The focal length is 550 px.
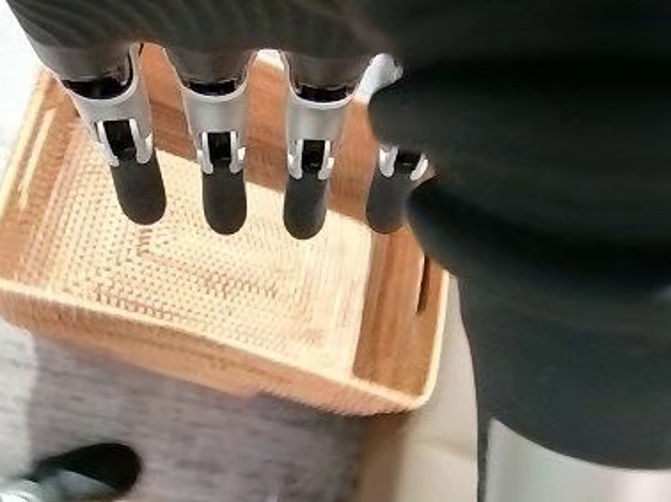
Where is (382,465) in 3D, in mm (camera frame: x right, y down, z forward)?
(46, 199, 499)

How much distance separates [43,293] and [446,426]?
0.341 m

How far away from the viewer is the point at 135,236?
1.760 ft

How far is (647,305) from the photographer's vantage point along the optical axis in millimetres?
51

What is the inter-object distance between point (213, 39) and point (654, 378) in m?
0.073

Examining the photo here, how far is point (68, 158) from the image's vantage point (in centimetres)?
54.2

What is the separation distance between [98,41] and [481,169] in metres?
0.069

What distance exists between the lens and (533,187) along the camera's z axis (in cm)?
5.6

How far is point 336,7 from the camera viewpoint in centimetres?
6.8

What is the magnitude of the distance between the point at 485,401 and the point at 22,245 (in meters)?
0.474

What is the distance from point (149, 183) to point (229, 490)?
0.516 metres

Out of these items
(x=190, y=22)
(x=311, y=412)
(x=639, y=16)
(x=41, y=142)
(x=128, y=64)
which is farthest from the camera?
(x=311, y=412)

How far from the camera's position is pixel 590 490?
6.3cm

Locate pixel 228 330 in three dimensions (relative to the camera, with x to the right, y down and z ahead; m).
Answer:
(-0.104, 0.078, 0.532)

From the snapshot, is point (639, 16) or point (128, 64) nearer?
point (639, 16)

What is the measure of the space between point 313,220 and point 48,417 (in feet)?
1.618

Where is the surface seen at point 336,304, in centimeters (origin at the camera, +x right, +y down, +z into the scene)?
(0.2, 5.7, 58.8)

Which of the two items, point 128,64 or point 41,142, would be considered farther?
point 41,142

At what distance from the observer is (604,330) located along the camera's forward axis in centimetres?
5.5

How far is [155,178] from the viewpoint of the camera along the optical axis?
0.165 metres

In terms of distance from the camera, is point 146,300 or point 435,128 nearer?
point 435,128

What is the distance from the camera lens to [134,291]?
513mm

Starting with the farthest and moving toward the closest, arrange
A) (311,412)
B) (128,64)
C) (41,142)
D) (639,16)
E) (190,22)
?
(311,412) > (41,142) > (128,64) > (190,22) > (639,16)
